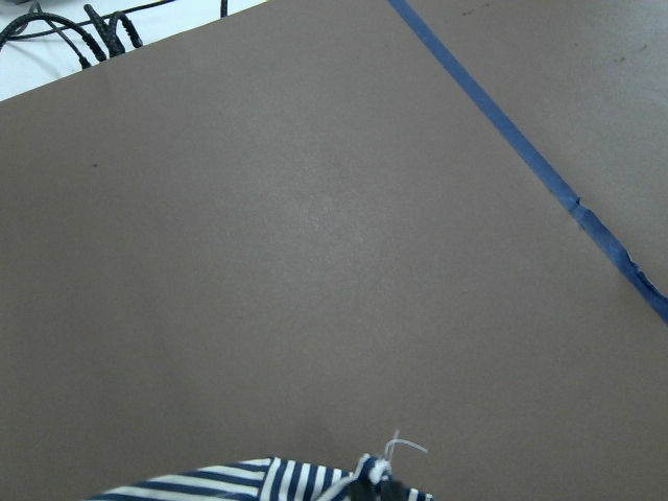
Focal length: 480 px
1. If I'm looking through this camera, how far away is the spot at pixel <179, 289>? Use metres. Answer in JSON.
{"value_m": 0.23}
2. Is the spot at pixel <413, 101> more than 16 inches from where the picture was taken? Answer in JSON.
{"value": false}
